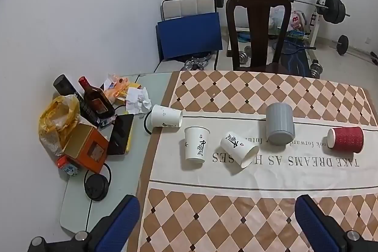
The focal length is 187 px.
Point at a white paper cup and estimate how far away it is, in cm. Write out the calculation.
Position in the image: (197, 144)
Endpoints: (191, 161), (197, 125)
Size in pixels = √((197 − 191)² + (161 − 125)²) = 36 px
Real size ≈ 9.9 cm
Distance from the camera = focal length × real size ÷ size in pixels = 187 × 9.9 ÷ 36 = 51.4 cm
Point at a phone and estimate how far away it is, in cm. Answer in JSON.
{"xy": [121, 134], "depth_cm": 58.0}
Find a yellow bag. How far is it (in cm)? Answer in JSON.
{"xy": [59, 117], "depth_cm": 41.6}
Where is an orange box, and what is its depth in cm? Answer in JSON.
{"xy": [86, 147], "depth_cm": 46.1}
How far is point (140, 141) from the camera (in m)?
0.589
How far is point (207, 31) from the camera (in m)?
1.188
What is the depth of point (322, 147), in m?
0.541
